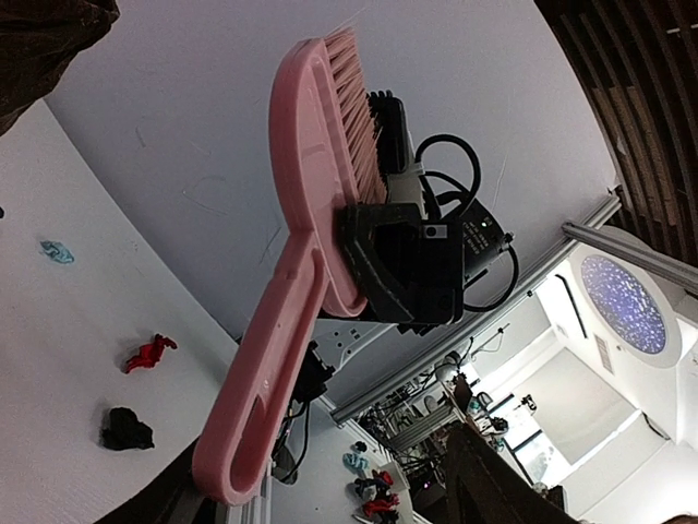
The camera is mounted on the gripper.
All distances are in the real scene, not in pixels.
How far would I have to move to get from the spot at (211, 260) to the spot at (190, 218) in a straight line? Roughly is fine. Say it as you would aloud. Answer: nine centimetres
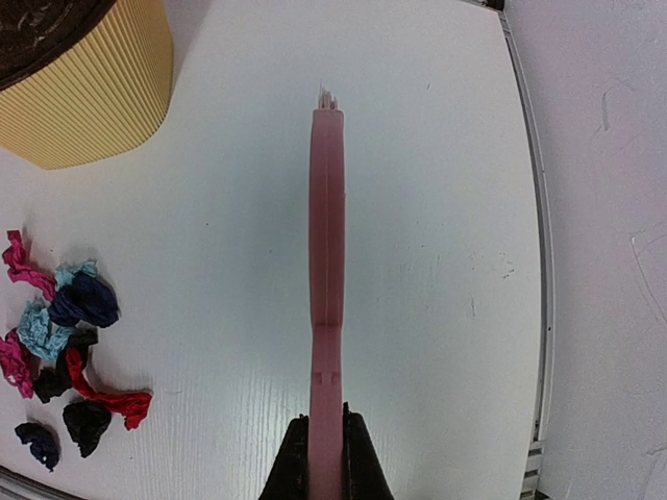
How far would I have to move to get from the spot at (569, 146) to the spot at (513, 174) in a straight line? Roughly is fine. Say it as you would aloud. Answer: eight centimetres
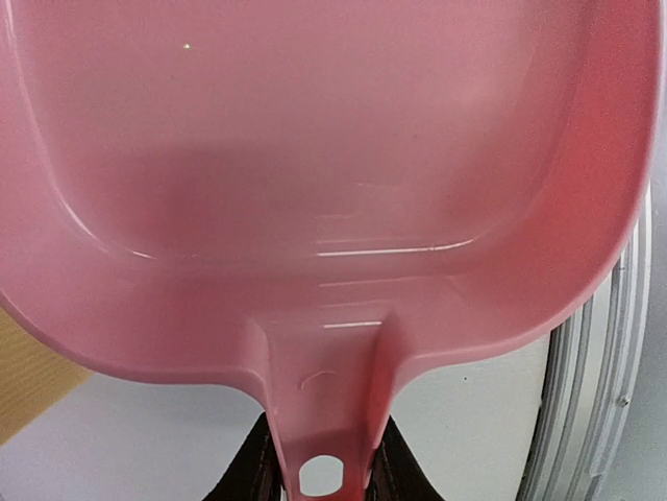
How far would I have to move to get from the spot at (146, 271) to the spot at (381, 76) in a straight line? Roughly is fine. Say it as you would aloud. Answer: seven centimetres
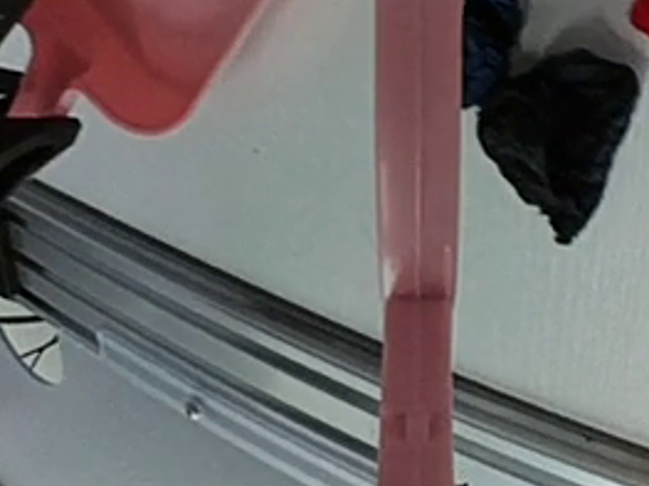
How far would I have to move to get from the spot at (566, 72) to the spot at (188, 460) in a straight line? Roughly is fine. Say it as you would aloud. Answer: thirty-five centimetres
